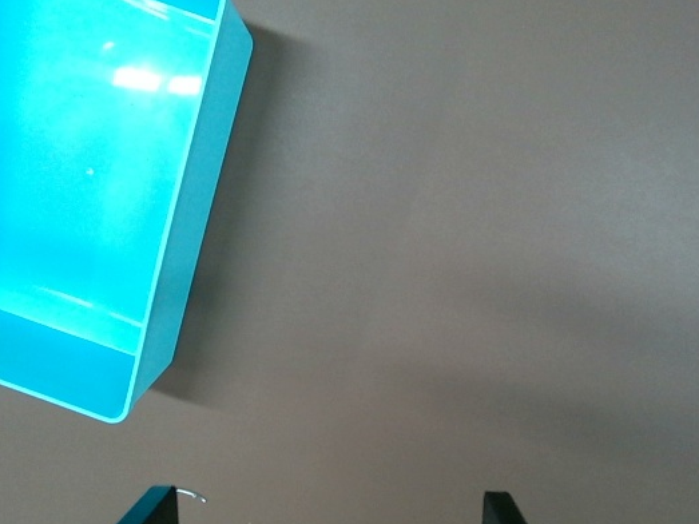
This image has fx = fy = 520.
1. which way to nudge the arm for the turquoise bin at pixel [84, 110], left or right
left
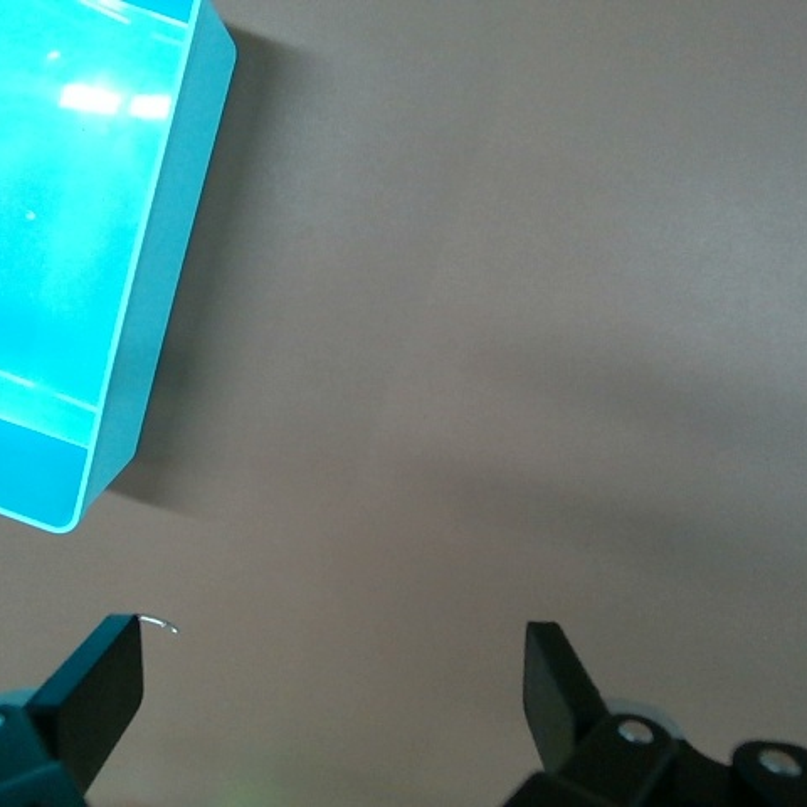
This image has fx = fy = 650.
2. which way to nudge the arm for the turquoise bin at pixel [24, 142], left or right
left
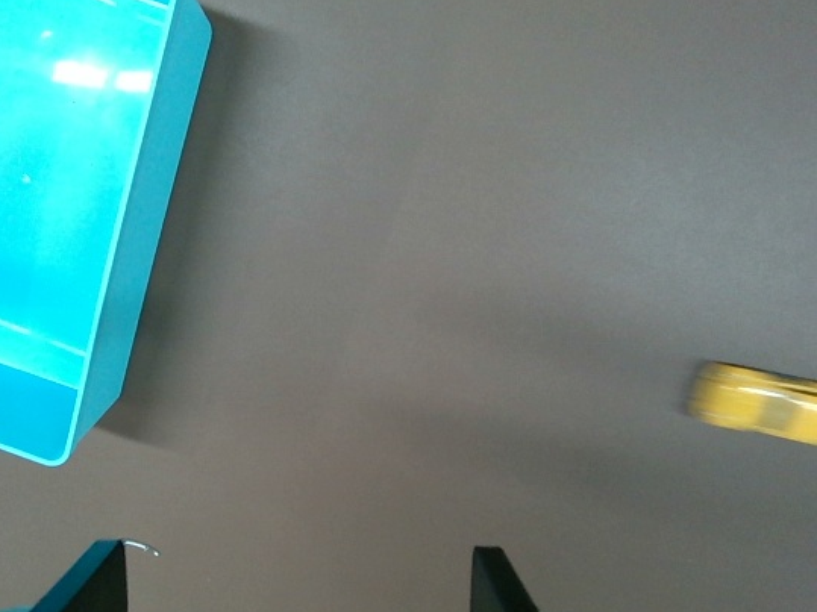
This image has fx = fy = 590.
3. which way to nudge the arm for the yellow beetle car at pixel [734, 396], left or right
right
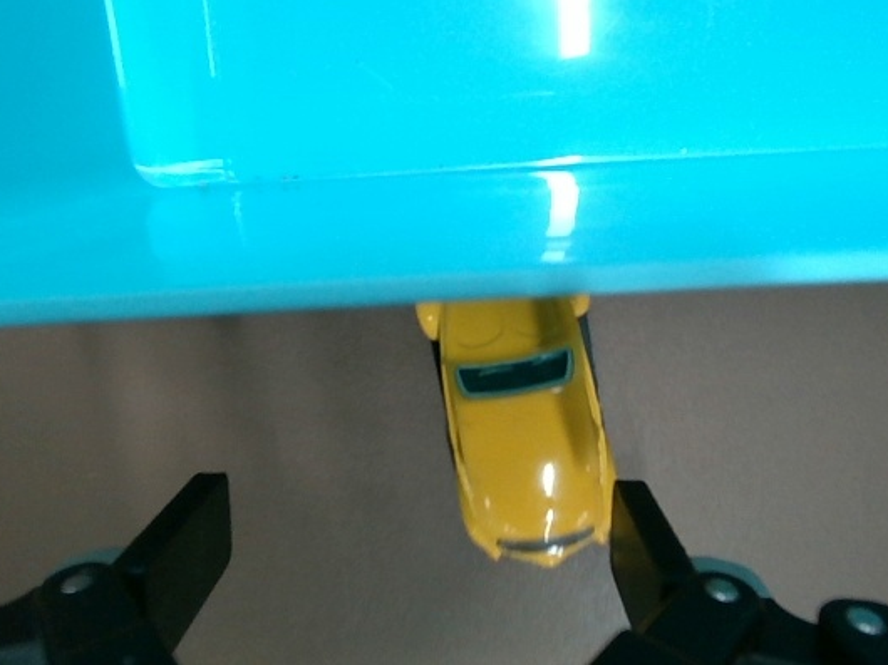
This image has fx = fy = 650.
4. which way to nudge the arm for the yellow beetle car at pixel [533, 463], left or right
right
